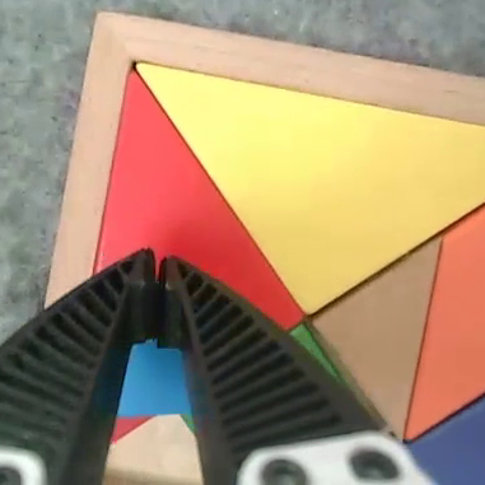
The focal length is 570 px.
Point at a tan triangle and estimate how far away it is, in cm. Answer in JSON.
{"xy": [373, 326], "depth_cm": 13.9}
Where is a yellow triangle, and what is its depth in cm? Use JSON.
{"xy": [336, 185], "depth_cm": 13.8}
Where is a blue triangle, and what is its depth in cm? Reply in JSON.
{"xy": [466, 449], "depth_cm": 13.9}
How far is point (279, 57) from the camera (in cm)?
13.7
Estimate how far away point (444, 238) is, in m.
0.137
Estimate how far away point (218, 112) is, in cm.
13.9
